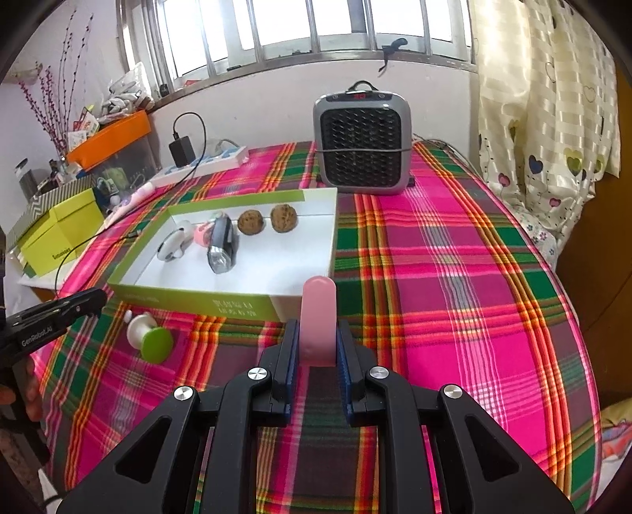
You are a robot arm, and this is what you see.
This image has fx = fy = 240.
In terms of distance to the camera, which is greater: the spot at pixel (403,101) or the spot at pixel (139,265)? -> the spot at pixel (139,265)
Give me the direct distance from the spot at pixel (151,327) to the spot at pixel (441,348). (Unit: mm) -> approximately 233 mm
How far apart are the spot at pixel (139,265) and the spot at pixel (475,261) in real space, point to point? (Unit: mm) -> approximately 377 mm
What's the depth of the spot at pixel (475,261) in this frame? (Unit: mm) -> approximately 199 mm
Is the spot at pixel (134,273) less than 98 mm from the camera? Write 1 for yes and 0 for no. -> 0
Find the distance between the spot at pixel (134,273) and the spot at pixel (403,101). (Unit: mm) -> approximately 372 mm
